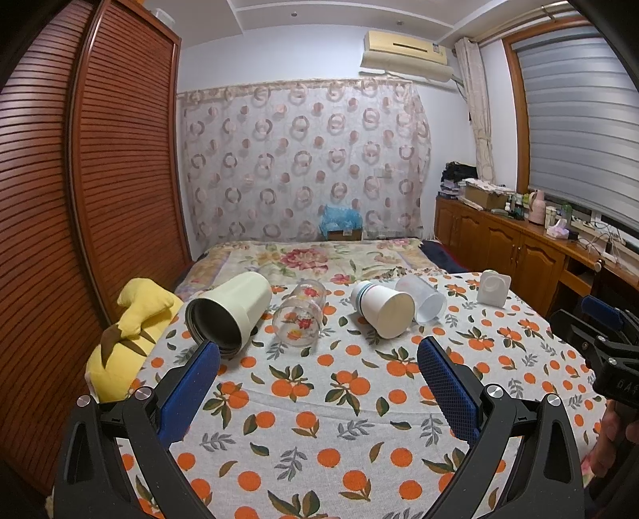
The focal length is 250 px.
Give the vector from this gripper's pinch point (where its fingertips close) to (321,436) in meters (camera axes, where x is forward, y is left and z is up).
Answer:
(0.073, -0.003, -0.127)

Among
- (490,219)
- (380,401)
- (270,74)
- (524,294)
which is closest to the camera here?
(380,401)

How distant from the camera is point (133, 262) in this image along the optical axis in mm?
793

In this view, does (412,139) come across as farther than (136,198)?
Yes

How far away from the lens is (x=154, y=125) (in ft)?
2.727

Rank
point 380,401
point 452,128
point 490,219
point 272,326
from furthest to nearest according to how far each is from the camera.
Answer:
point 452,128, point 490,219, point 272,326, point 380,401

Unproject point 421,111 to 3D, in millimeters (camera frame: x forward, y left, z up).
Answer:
(1818, -967, 1517)

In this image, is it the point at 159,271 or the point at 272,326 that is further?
the point at 159,271

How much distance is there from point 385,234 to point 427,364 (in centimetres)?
230.0

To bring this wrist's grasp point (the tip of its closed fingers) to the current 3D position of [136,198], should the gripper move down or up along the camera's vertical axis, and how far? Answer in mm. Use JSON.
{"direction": "up", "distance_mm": 346}

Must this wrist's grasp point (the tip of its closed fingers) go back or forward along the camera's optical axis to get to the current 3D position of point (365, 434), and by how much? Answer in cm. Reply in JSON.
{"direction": "forward", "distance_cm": 7.1}

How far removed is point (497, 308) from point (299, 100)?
7.166ft

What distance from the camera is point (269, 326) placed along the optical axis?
14.71 inches

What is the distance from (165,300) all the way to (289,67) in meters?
2.210

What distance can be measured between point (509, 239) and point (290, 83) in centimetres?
215.2

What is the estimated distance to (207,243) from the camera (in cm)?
224.0

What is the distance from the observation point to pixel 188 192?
202.1cm

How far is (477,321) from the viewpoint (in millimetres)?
351

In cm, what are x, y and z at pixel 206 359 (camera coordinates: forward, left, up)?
(9.8, 5.1, -4.0)

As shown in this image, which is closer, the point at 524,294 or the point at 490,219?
the point at 524,294

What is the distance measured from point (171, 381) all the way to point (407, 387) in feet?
0.844

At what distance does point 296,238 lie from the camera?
229.9 cm

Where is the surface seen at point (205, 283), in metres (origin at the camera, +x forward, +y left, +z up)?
(0.989, 0.493, -0.050)

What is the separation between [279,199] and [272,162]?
0.345 m

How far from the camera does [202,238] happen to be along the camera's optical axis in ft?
7.273

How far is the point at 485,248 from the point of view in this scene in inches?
60.17

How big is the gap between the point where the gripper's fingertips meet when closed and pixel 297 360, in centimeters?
19.6
